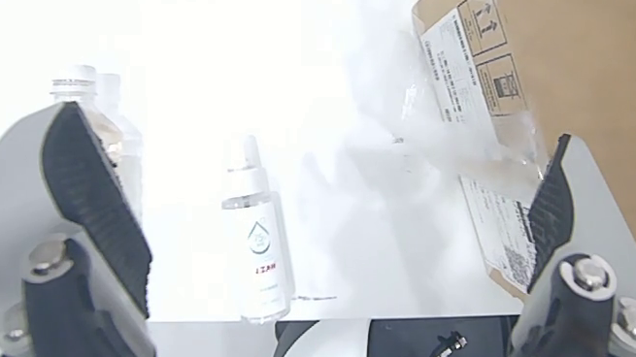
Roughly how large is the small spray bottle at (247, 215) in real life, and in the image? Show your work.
Physical span ≈ 13.5 cm
Endpoints: (232, 142), (269, 321)
Span in the image = √((269 - 232)² + (321 - 142)²) = 183 px
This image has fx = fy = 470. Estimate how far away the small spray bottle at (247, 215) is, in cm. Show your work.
Depth = focal length · physical span / span in the image = 470 · 13.5 / 183 = 34.7 cm
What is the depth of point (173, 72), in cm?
37.6
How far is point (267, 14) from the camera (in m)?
0.382
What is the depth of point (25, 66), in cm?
36.8
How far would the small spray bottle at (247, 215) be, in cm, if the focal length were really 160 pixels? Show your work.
Depth = focal length · physical span / span in the image = 160 · 13.5 / 183 = 11.8 cm
